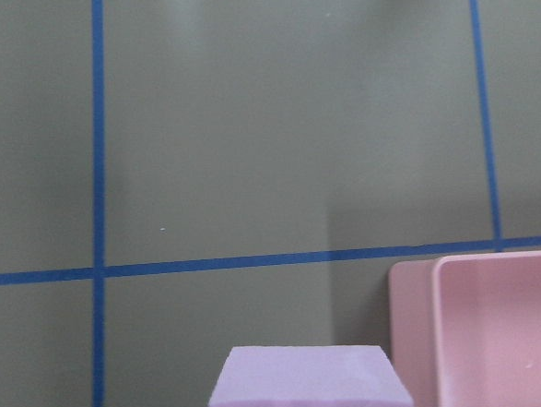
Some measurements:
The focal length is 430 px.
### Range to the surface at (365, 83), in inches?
16.5

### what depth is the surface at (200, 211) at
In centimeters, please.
39.2

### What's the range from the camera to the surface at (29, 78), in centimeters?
38.2

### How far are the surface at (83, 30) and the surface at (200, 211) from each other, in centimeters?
19.6

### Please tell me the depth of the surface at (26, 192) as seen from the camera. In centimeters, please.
37.5

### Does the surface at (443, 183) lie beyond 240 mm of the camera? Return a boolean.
True

